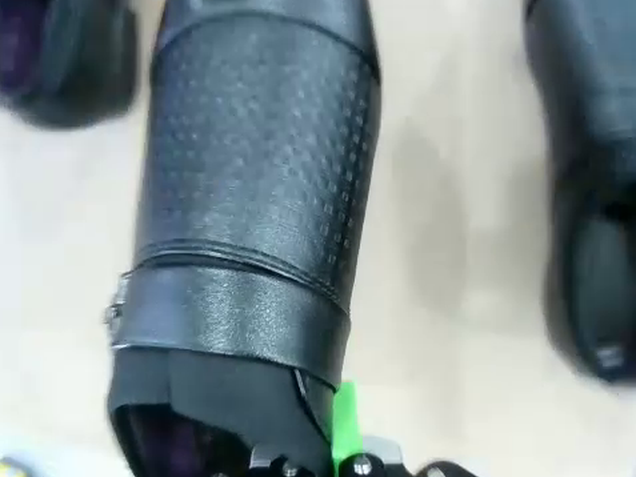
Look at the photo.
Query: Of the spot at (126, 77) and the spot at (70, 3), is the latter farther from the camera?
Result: nope
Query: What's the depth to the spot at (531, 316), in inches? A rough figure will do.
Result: ~11 in
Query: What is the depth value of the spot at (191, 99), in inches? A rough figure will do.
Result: ~5 in
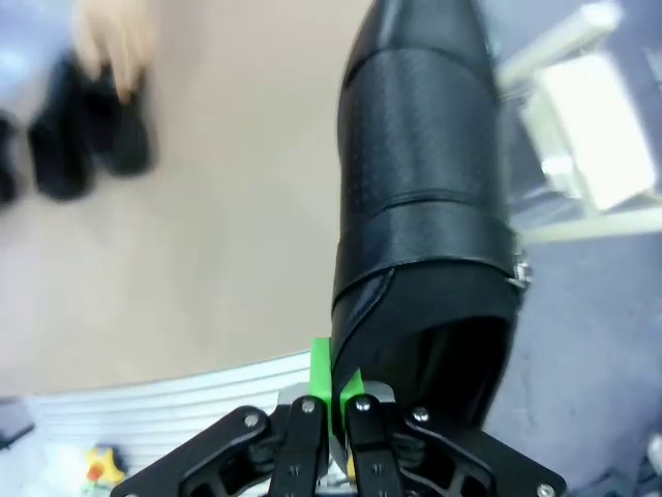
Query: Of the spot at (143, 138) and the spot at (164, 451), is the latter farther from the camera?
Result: yep
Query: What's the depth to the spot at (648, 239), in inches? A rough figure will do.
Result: ~48 in
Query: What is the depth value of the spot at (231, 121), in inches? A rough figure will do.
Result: ~18 in
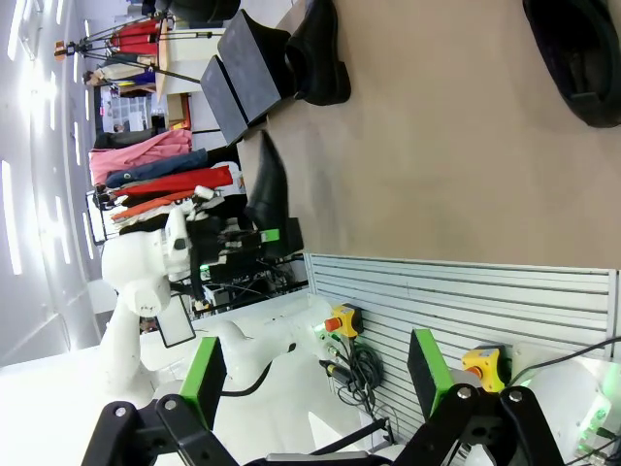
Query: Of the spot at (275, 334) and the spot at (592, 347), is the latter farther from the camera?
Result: nope
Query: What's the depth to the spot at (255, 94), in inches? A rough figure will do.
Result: ~32 in
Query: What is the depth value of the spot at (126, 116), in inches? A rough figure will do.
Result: ~196 in
